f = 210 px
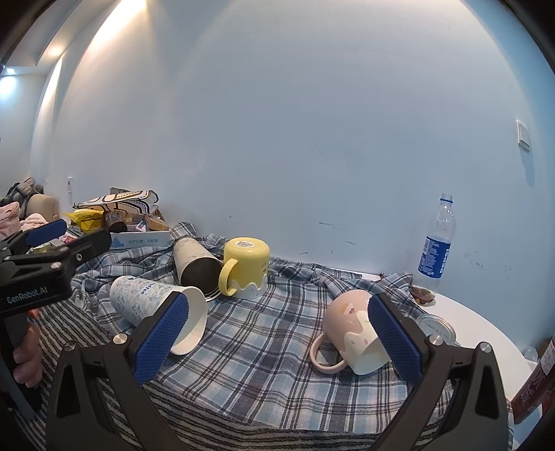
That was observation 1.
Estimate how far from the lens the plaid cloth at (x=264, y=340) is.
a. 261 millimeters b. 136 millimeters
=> a.
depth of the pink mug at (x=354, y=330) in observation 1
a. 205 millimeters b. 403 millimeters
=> a.
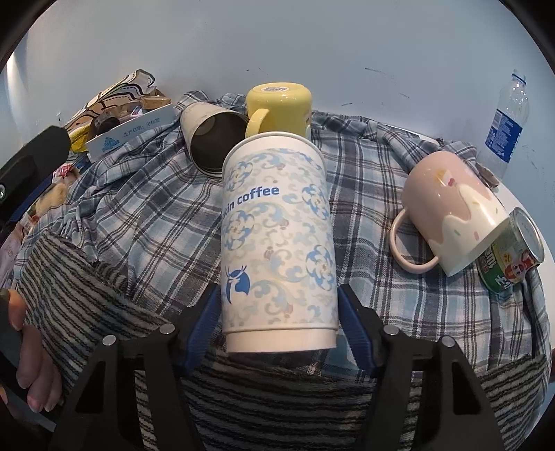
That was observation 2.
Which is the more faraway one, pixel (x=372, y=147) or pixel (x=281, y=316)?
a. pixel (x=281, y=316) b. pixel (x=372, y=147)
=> b.
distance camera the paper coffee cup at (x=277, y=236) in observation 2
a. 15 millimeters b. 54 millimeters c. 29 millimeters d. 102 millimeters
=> d.
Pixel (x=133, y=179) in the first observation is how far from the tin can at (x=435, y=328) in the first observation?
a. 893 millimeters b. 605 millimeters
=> a.
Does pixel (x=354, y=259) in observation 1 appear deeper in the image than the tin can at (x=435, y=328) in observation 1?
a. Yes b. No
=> a.
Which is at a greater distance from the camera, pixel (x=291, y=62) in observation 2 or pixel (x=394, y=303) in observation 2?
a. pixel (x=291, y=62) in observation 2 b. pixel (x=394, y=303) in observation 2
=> a.
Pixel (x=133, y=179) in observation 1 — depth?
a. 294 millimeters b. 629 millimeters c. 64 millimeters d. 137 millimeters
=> b.
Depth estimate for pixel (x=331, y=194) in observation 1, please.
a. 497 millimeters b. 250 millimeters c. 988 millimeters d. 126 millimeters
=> a.
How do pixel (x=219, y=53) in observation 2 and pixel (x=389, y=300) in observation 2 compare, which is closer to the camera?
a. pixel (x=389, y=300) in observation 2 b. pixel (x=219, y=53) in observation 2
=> a.
